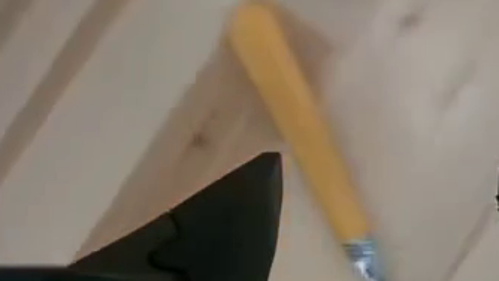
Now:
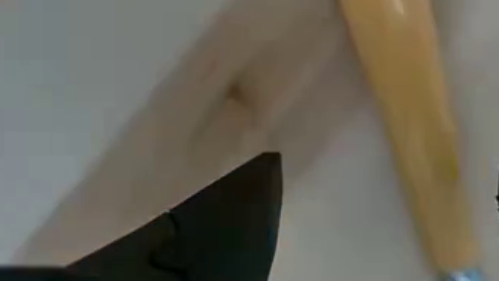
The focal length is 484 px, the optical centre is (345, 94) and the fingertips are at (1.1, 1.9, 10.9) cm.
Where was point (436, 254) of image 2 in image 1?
[339, 230]
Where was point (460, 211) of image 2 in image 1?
[353, 198]
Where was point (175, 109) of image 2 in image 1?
[162, 157]
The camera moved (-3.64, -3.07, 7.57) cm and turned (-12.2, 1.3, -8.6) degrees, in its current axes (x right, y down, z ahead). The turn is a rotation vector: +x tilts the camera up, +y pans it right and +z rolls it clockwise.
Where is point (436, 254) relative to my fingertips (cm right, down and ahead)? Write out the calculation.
Same point in image 1: (339, 230)
Lens distortion: small
Without the rotation = (339, 230) rotated by (12.2, -1.3, 8.6) degrees = (316, 121)
Parallax in y = 121 − 254 = -133 px
Pixels from centre = 121 − 94 = 27 px
Depth = (focal length × move down − pixels from centre × move ahead) / parallax = (484 × (-3.07) − 27 × 7.57) / (-133) = (-1485.88 − 204.39) / (-133) = -1690.27 / (-133) = 12.7 cm
Right of the camera = (x − centre x) × depth / focal length = (436 − 345) × 12.7 / 484 = 2.4 cm
Down from the camera = (y − centre y) × depth / focal length = (254 − 94) × 12.7 / 484 = 4.2 cm
Offset = (right, down, depth) − fingertips = (2.4, 4.2, 12.7) − (1.1, 1.9, 10.9) = (1.3, 2.3, 1.8) cm
Between the fingers? no
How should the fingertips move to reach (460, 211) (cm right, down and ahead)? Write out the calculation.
Same point in image 1: (353, 198)
Lens distortion: small
Without the rotation = (353, 198) rotated by (12.2, -1.3, 8.6) degrees = (334, 93)
Parallax in x = 334 − 460 = -126 px
Pixels from centre = 334 − 345 = -11 px
Depth = (focal length × move right − pixels from centre × move ahead) / parallax = (484 × (-3.64) − (-11) × 7.57) / (-126) = (-1761.76 − (-83.27)) / (-126) = -1678.49 / (-126) = 13.3 cm
Right of the camera = (x − centre x) × depth / focal length = (460 − 345) × 13.3 / 484 = 3.2 cm
Down from the camera = (y − centre y) × depth / focal length = (211 − 94) × 13.3 / 484 = 3.2 cm
Offset = (right, down, depth) − fingertips = (3.2, 3.2, 13.3) − (1.1, 1.9, 10.9) = (2.1, 1.3, 2.4) cm
Between the fingers? no
